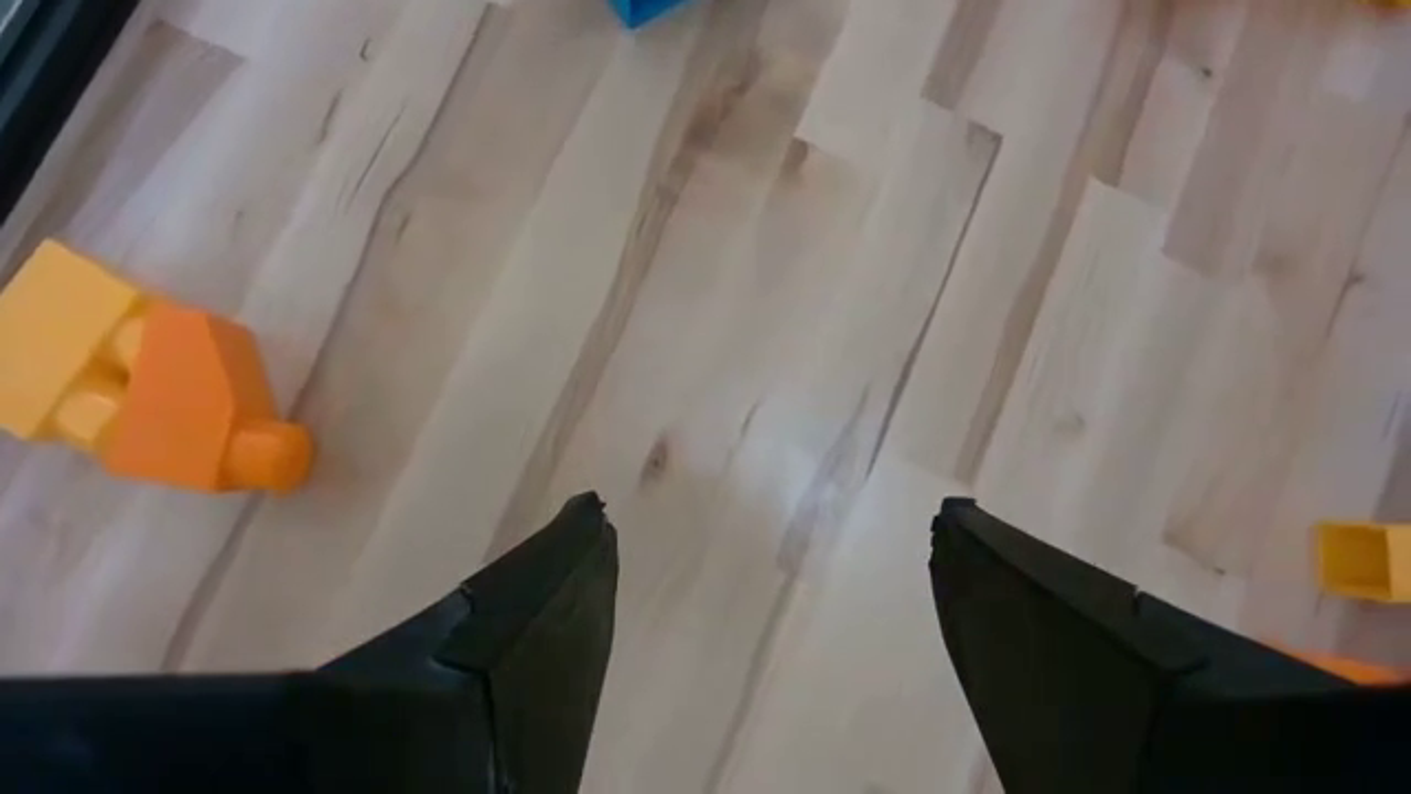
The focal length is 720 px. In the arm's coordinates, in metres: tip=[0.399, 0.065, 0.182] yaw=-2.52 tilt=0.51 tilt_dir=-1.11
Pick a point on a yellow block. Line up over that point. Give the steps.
Yellow block: at (67, 301)
Going straight down, the gripper lands at: (698, 519)
Gap right in the picture ≈ -0.228 m
Gap up in the picture ≈ 0.076 m
Picture right, in the arm's axes = (cos(yaw), sin(yaw)) = (cos(-2.52), sin(-2.52)) = (-0.813, -0.582)
Picture up, in the arm's axes = (-sin(yaw), cos(yaw)) = (0.582, -0.813)
Move = gap right * picture right + gap up * picture up = -0.228 * (-0.813, -0.582) + 0.076 * (0.582, -0.813) = (0.230, 0.071) m
Target = tip + move = (0.399, 0.065) + (0.230, 0.071) = (0.629, 0.136) m
Distance to move = sqrt(0.230^2 + 0.071^2) = 0.241 m
Already lined up (within 0.02 m)? 0.241 >= 0.02, so no
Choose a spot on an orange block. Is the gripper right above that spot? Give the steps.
Orange block: at (199, 437)
Going straight down, the gripper lands at: (698, 519)
Gap right in the picture ≈ -0.180 m
Gap up in the picture ≈ 0.028 m
Picture right, in the arm's axes = (cos(yaw), sin(yaw)) = (cos(-2.52), sin(-2.52)) = (-0.813, -0.582)
Picture up, in the arm's axes = (-sin(yaw), cos(yaw)) = (0.582, -0.813)
Move = gap right * picture right + gap up * picture up = -0.180 * (-0.813, -0.582) + 0.028 * (0.582, -0.813) = (0.163, 0.082) m
Target = tip + move = (0.399, 0.065) + (0.163, 0.082) = (0.562, 0.147) m
Distance to move = sqrt(0.163^2 + 0.082^2) = 0.182 m
Lined up (within 0.02 m)? 0.182 >= 0.02, so no
